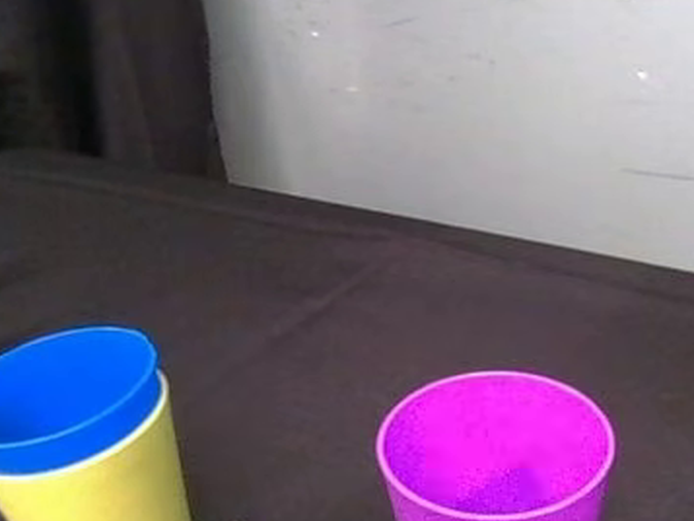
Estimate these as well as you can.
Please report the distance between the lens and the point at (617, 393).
~34.0 cm.

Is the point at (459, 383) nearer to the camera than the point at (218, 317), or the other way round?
The point at (459, 383).

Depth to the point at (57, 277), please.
~55.3 cm.

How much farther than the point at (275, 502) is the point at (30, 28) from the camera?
~53.2 cm.

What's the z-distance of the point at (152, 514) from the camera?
~24.3 cm.

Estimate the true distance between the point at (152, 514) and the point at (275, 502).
~7.7 cm.

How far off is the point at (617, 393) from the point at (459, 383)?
~14.3 cm.

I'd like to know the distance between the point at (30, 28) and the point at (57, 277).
~40.4 cm.

